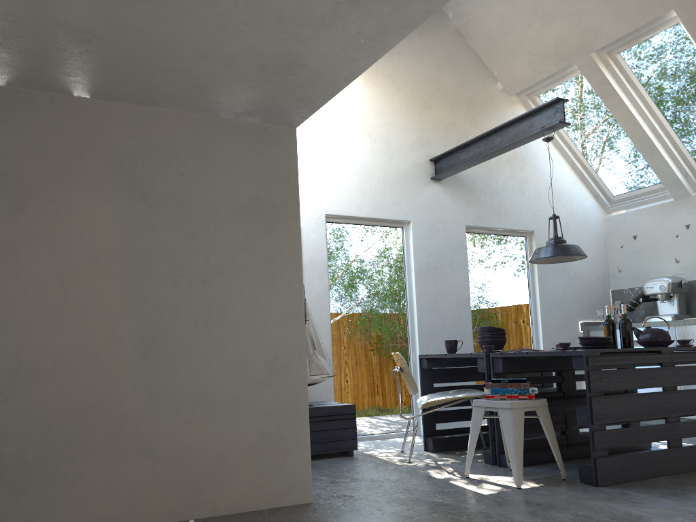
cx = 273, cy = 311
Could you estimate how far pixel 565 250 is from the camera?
4.58m

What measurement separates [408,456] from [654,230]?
423 cm

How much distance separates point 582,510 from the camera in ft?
9.70

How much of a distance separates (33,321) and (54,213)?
0.53m

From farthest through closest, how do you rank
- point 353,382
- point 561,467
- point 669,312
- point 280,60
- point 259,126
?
point 669,312 > point 353,382 > point 561,467 > point 259,126 > point 280,60

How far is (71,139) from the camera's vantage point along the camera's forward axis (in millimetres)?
2926

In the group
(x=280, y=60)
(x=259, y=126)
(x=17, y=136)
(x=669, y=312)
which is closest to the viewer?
(x=280, y=60)

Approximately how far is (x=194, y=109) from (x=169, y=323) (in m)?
1.14

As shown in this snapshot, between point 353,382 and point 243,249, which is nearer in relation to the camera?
point 243,249

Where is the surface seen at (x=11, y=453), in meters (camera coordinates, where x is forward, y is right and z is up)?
(2.70, -1.20, -0.64)

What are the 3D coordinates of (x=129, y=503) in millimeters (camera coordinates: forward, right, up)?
(2889, -715, -934)

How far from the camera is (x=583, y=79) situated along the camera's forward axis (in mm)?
6183

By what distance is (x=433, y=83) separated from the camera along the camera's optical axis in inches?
245

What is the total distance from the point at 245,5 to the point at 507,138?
3725mm

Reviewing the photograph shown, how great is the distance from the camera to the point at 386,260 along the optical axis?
591 centimetres

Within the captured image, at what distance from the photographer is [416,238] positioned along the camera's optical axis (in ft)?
19.6

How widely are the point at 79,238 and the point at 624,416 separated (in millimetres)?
3271

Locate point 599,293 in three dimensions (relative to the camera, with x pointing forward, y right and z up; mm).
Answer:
(6977, 3820, 217)

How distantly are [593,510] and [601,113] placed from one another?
498 cm

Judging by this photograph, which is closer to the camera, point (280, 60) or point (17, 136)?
point (280, 60)

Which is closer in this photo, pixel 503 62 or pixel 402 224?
pixel 402 224

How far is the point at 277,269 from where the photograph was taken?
3320 millimetres

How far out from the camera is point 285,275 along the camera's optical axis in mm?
3337
